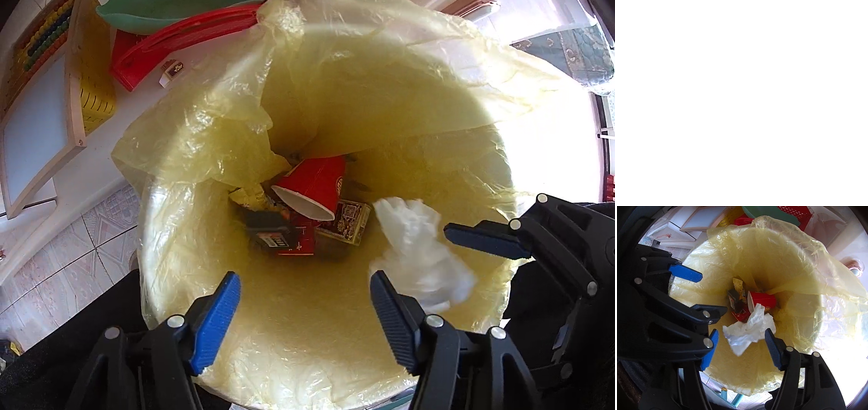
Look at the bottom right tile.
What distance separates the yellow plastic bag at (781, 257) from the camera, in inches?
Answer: 4.3
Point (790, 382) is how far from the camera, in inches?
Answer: 1.6
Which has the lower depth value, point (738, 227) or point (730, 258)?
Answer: point (738, 227)
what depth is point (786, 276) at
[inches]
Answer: 5.0
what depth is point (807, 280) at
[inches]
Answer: 3.6
